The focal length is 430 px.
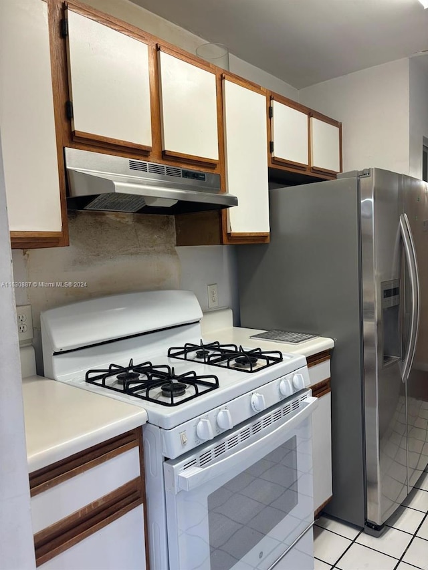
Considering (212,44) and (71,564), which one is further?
(212,44)

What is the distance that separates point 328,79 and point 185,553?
2.99 meters

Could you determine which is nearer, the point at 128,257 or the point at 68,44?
the point at 68,44

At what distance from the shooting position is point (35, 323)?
5.34ft

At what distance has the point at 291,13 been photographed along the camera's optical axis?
215 cm

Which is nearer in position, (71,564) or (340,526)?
(71,564)

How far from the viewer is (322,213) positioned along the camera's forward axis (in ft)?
6.85

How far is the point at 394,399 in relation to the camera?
207 centimetres

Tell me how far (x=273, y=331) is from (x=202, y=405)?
1097 mm

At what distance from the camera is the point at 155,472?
1.22m

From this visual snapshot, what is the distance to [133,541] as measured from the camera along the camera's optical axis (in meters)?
1.20

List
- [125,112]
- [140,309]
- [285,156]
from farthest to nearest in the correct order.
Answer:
[285,156], [140,309], [125,112]

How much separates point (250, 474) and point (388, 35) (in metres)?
2.44

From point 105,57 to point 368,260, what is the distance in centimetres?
134

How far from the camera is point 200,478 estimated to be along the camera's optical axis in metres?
1.19

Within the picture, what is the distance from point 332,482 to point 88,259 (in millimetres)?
1573

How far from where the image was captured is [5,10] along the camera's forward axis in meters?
1.21

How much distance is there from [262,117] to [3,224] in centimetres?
171

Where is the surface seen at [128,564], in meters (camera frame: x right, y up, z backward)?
(-0.24, -0.77, -1.18)

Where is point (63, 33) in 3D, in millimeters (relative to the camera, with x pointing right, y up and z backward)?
(-479, 801, -1360)

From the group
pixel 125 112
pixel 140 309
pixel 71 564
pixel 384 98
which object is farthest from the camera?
pixel 384 98

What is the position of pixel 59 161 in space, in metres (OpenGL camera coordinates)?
(-0.49, 0.39, -1.36)

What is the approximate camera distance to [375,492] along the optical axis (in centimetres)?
197
